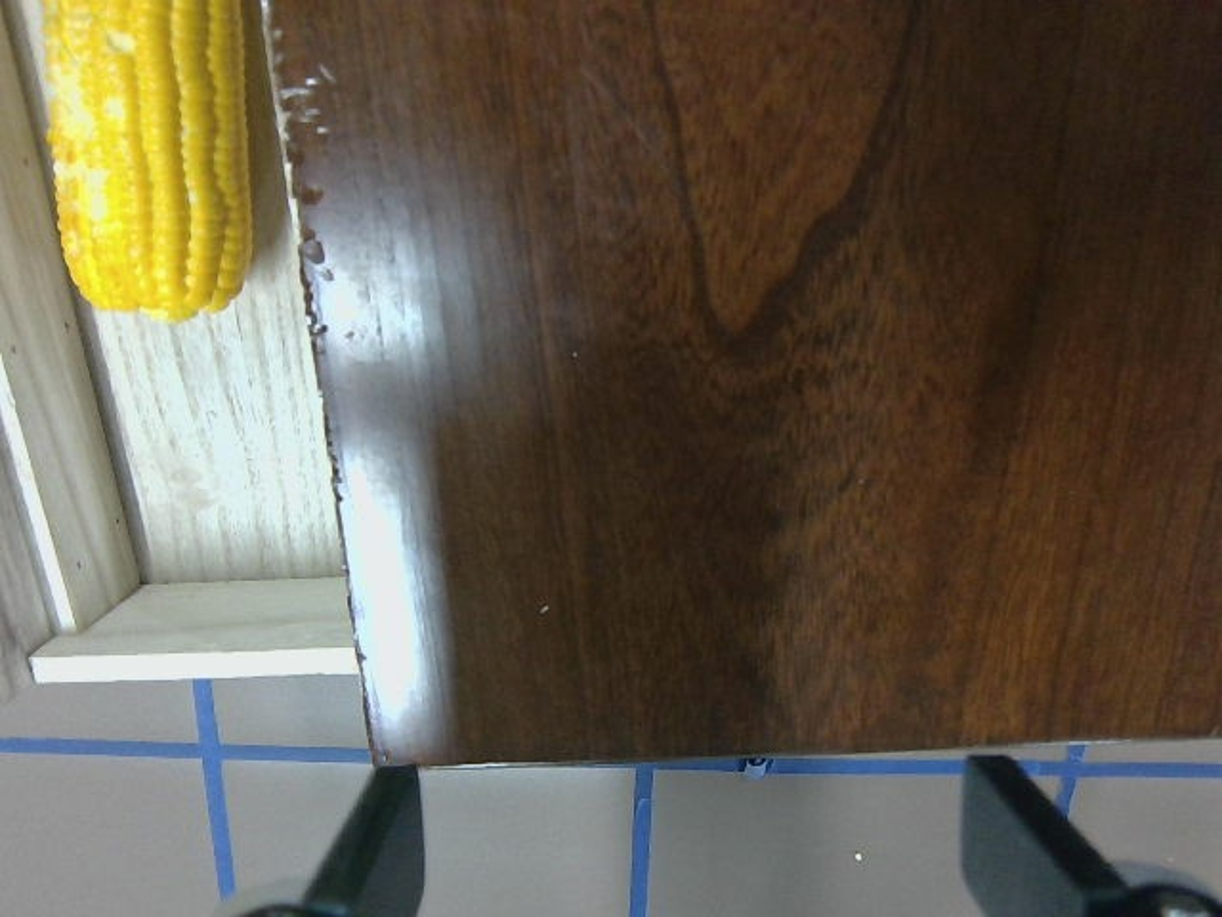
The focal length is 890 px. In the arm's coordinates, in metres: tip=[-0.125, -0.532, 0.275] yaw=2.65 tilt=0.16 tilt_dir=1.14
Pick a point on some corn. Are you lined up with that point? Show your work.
Corn: at (146, 81)
Where the gripper would land: (661, 599)
Error right in the picture: about -0.133 m
Error up in the picture: about 0.135 m
Picture right, in the arm's axes = (cos(yaw), sin(yaw)) = (cos(2.65), sin(2.65)) = (-0.882, 0.472)
Picture up, in the arm's axes = (-sin(yaw), cos(yaw)) = (-0.472, -0.882)
Move = error right * picture right + error up * picture up = -0.133 * (-0.882, 0.472) + 0.135 * (-0.472, -0.882) = (0.054, -0.182) m
Target = tip + move = (-0.125, -0.532) + (0.054, -0.182) = (-0.071, -0.714) m
Length of the move = sqrt(0.054^2 + (-0.182)^2) = 0.190 m
Lined up (within 0.02 m)? 0.190 >= 0.02, so no
